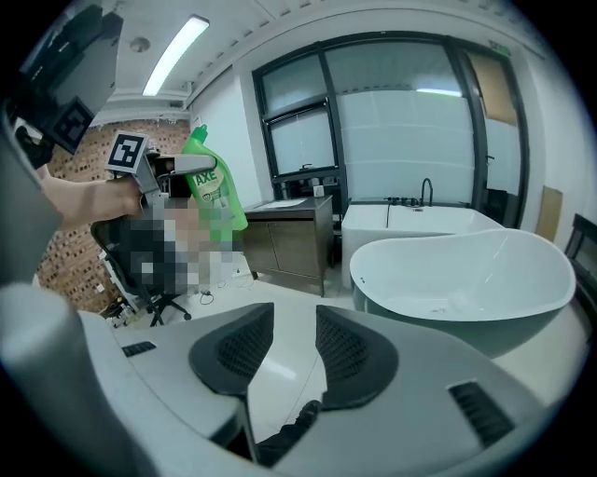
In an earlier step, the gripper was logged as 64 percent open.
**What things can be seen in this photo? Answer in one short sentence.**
There is a white bathtub, a black faucet, a dark cabinet, a green bottle, an office chair and large windows.

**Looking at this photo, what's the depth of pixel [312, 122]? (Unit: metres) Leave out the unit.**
1.31

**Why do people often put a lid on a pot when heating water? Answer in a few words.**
To make it boil faster

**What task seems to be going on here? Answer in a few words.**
Handling a bottle near a bathtub

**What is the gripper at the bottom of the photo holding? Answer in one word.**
Nothing

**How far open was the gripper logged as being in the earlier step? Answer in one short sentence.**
It was logged as 64 percent open.

